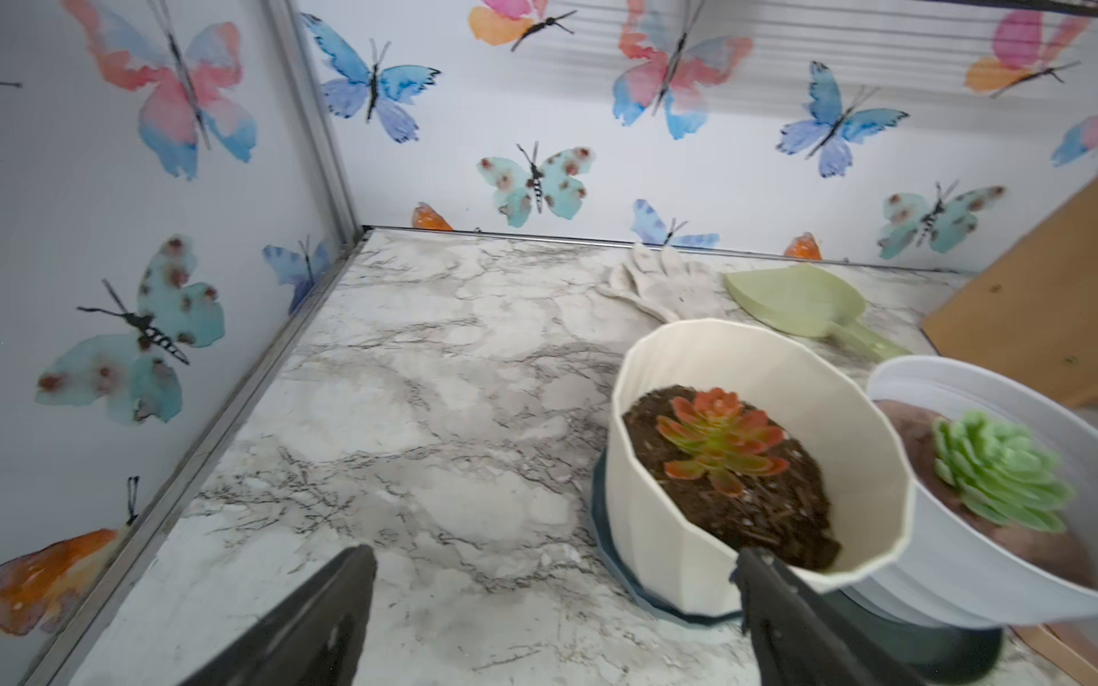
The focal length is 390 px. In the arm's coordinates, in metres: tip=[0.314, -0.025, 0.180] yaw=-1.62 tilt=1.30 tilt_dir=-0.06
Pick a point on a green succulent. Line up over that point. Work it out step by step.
Green succulent: at (989, 461)
Where the gripper would land: below the picture
Gap right in the picture: about 0.226 m
Gap up in the picture: about 0.073 m
Picture right, in the arm's axes = (cos(yaw), sin(yaw)) = (cos(-1.62), sin(-1.62)) = (-0.049, -0.999)
Picture up, in the arm's axes = (-sin(yaw), cos(yaw)) = (0.999, -0.049)
Move = gap right * picture right + gap up * picture up = 0.226 * (-0.049, -0.999) + 0.073 * (0.999, -0.049) = (0.062, -0.229) m
Goal = tip + move = (0.314, -0.025) + (0.062, -0.229) = (0.376, -0.254) m
Length of the move = sqrt(0.062^2 + (-0.229)^2) = 0.237 m
Already lined up (within 0.02 m)? 0.237 >= 0.02, so no
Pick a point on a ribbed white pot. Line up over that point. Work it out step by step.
Ribbed white pot: at (703, 353)
Where the gripper would land: below the picture
Gap right in the picture: about 0.102 m
Gap up in the picture: about 0.148 m
Picture right, in the arm's axes = (cos(yaw), sin(yaw)) = (cos(-1.62), sin(-1.62)) = (-0.049, -0.999)
Picture up, in the arm's axes = (-sin(yaw), cos(yaw)) = (0.999, -0.049)
Move = gap right * picture right + gap up * picture up = 0.102 * (-0.049, -0.999) + 0.148 * (0.999, -0.049) = (0.143, -0.109) m
Goal = tip + move = (0.314, -0.025) + (0.143, -0.109) = (0.457, -0.134) m
Length of the move = sqrt(0.143^2 + (-0.109)^2) = 0.180 m
Already lined up (within 0.02 m)? 0.180 >= 0.02, so no
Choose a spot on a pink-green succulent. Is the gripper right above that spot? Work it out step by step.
Pink-green succulent: at (722, 434)
Where the gripper would land: below the picture
Gap right in the picture: about 0.093 m
Gap up in the picture: about 0.087 m
Picture right, in the arm's axes = (cos(yaw), sin(yaw)) = (cos(-1.62), sin(-1.62)) = (-0.049, -0.999)
Picture up, in the arm's axes = (-sin(yaw), cos(yaw)) = (0.999, -0.049)
Move = gap right * picture right + gap up * picture up = 0.093 * (-0.049, -0.999) + 0.087 * (0.999, -0.049) = (0.082, -0.097) m
Goal = tip + move = (0.314, -0.025) + (0.082, -0.097) = (0.396, -0.122) m
Length of the move = sqrt(0.082^2 + (-0.097)^2) = 0.127 m
Lined up (within 0.02 m)? 0.127 >= 0.02, so no
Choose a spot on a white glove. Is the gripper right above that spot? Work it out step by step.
White glove: at (669, 287)
Where the gripper would land: below the picture
Gap right in the picture: about 0.146 m
Gap up in the picture: about 0.350 m
Picture right, in the arm's axes = (cos(yaw), sin(yaw)) = (cos(-1.62), sin(-1.62)) = (-0.049, -0.999)
Picture up, in the arm's axes = (-sin(yaw), cos(yaw)) = (0.999, -0.049)
Move = gap right * picture right + gap up * picture up = 0.146 * (-0.049, -0.999) + 0.350 * (0.999, -0.049) = (0.342, -0.163) m
Goal = tip + move = (0.314, -0.025) + (0.342, -0.163) = (0.656, -0.188) m
Length of the move = sqrt(0.342^2 + (-0.163)^2) = 0.379 m
Lined up (within 0.02 m)? 0.379 >= 0.02, so no
